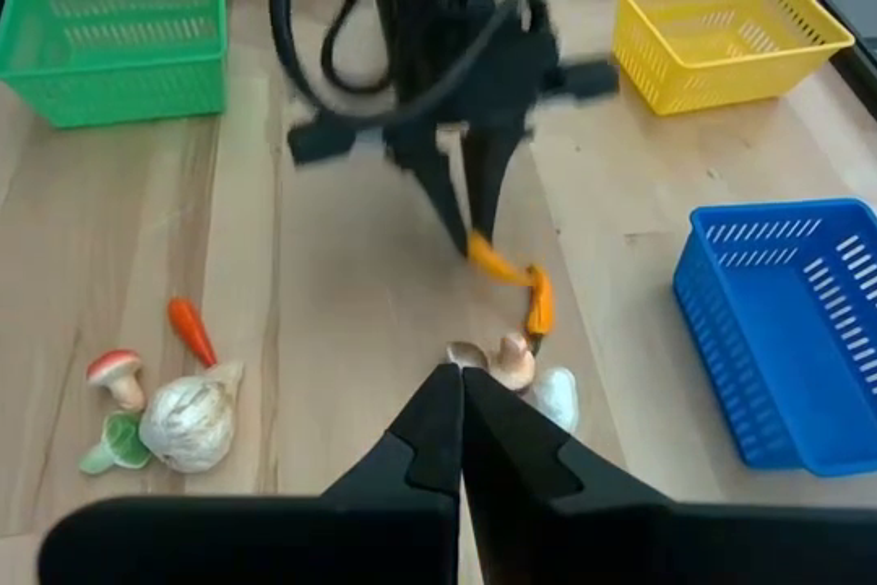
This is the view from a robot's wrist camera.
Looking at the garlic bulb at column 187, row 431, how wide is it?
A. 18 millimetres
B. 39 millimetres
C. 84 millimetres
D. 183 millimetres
B
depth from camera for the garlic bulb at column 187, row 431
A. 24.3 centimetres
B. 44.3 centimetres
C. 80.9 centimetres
A
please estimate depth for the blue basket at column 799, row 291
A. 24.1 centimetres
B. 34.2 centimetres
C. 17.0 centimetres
B
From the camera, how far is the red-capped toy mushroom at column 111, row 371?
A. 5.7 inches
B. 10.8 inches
B
